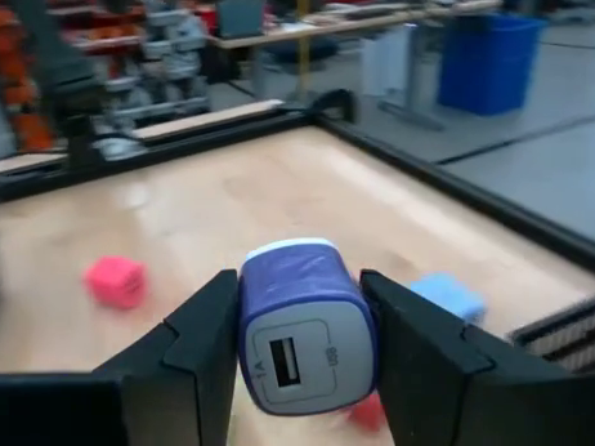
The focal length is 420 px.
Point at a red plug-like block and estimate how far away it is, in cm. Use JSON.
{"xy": [115, 276], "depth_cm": 35.0}
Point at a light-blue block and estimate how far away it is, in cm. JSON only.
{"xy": [438, 286], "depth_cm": 30.7}
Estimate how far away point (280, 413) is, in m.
0.082
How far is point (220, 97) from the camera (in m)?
3.392
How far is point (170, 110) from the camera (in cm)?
216.0
